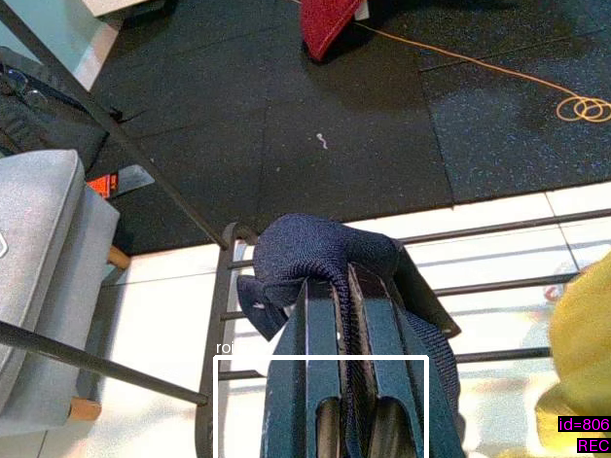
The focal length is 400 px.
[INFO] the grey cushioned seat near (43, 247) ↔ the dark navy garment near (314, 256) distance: 73.2 cm
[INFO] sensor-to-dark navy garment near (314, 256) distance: 11.4 cm
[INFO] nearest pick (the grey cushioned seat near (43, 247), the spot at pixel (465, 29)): the grey cushioned seat near (43, 247)
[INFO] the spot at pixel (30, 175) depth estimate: 76.1 cm
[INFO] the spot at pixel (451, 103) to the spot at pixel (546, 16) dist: 40.3 cm
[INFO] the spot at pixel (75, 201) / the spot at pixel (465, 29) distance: 112.7 cm
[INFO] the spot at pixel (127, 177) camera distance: 119.8 cm
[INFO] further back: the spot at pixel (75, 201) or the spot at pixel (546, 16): the spot at pixel (546, 16)
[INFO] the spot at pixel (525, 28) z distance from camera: 108.5 cm
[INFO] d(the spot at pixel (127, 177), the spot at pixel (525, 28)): 122.3 cm
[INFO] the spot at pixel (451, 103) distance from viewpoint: 101.5 cm
